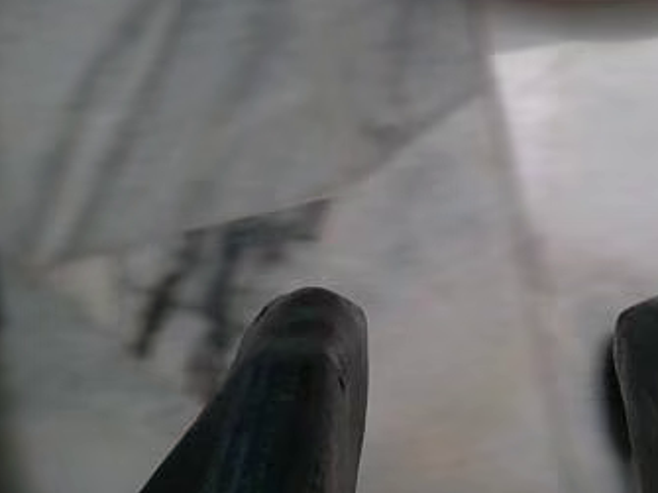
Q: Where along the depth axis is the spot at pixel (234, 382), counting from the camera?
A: 7.7 centimeters
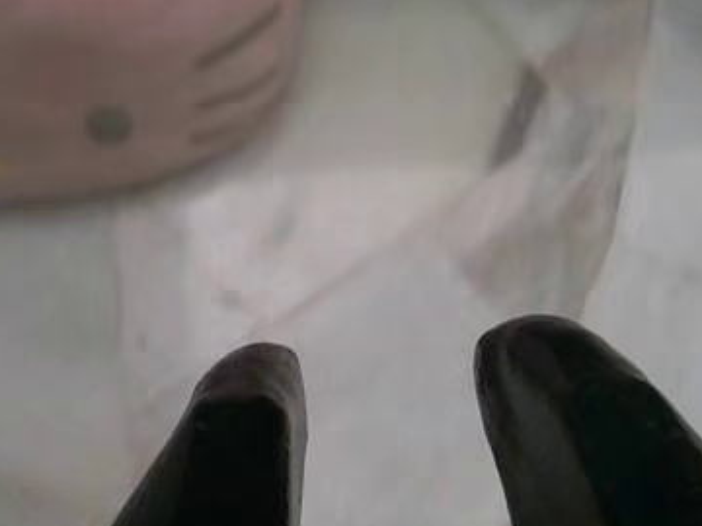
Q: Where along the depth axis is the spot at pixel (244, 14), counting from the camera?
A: 52.3 centimeters
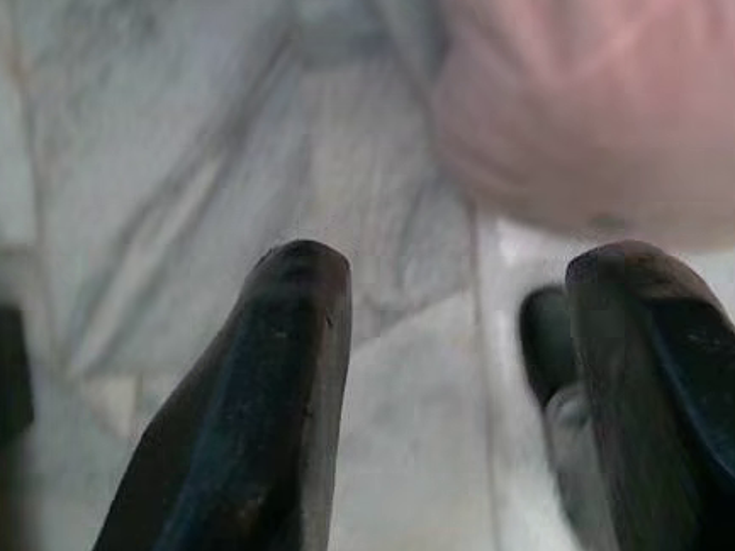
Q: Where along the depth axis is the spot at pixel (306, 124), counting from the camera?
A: 65.5 centimeters
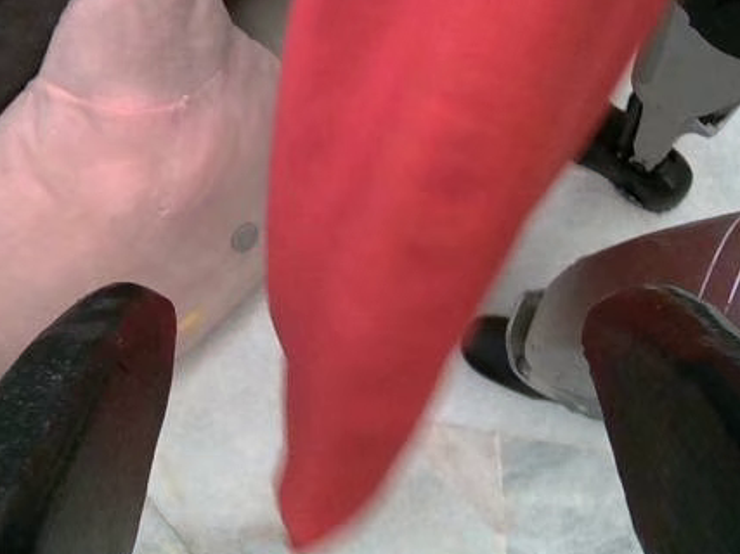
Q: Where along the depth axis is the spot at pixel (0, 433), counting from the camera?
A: 6.2 centimeters
